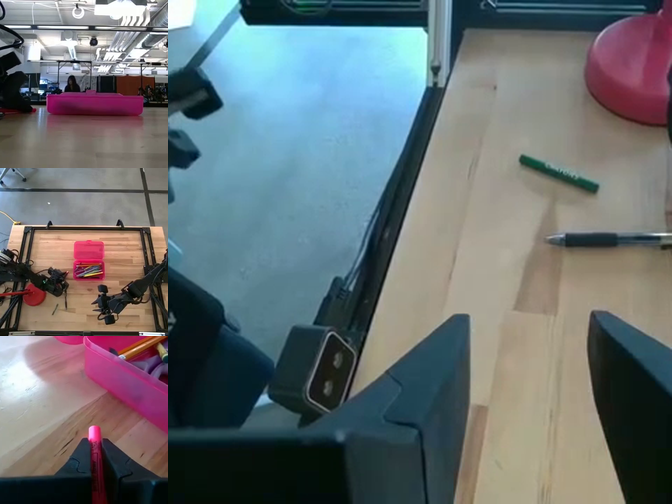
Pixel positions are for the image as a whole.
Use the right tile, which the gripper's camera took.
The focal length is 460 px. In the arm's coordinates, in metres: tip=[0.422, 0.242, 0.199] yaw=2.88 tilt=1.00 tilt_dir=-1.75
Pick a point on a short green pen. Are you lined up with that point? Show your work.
Short green pen: at (560, 171)
Spot straight below the gripper: (543, 484)
Gap right in the picture ≈ 0.033 m
Gap up in the picture ≈ 0.237 m
Picture right, in the arm's axes = (cos(yaw), sin(yaw)) = (cos(2.88), sin(2.88)) = (-0.966, 0.259)
Picture up, in the arm's axes = (-sin(yaw), cos(yaw)) = (-0.259, -0.966)
Move = gap right * picture right + gap up * picture up = 0.033 * (-0.966, 0.259) + 0.237 * (-0.259, -0.966) = (-0.093, -0.220) m
Target = tip + move = (0.422, 0.242) + (-0.093, -0.220) = (0.329, 0.022) m
Length of the move = sqrt((-0.093)^2 + (-0.220)^2) = 0.239 m
Lined up (within 0.02 m)? 0.239 >= 0.02, so no
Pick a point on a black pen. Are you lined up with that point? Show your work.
Black pen: at (638, 240)
Spot straight below the gripper: (543, 484)
Gap right in the picture ≈ 0.084 m
Gap up in the picture ≈ 0.165 m
Picture right, in the arm's axes = (cos(yaw), sin(yaw)) = (cos(2.88), sin(2.88)) = (-0.966, 0.259)
Picture up, in the arm's axes = (-sin(yaw), cos(yaw)) = (-0.259, -0.966)
Move = gap right * picture right + gap up * picture up = 0.084 * (-0.966, 0.259) + 0.165 * (-0.259, -0.966) = (-0.124, -0.138) m
Target = tip + move = (0.422, 0.242) + (-0.124, -0.138) = (0.298, 0.104) m
Length of the move = sqrt((-0.124)^2 + (-0.138)^2) = 0.186 m
Lined up (within 0.02 m)? 0.186 >= 0.02, so no
